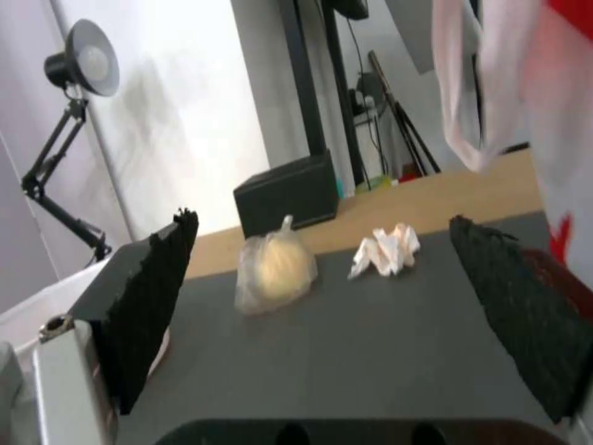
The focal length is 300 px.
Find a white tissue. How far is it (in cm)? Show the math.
Pixel: (392, 251)
Opposite edges: (353, 259), (419, 243)
Apparent span = sqrt((419 - 353)**2 + (259 - 243)**2) = 68 px
True span ~ 8.4 cm
Distance = focal length * true span / apparent span = 300 * 8.4 / 68 = 37.1 cm
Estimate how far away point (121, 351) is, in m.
0.08
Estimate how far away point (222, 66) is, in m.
0.74
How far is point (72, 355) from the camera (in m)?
0.07
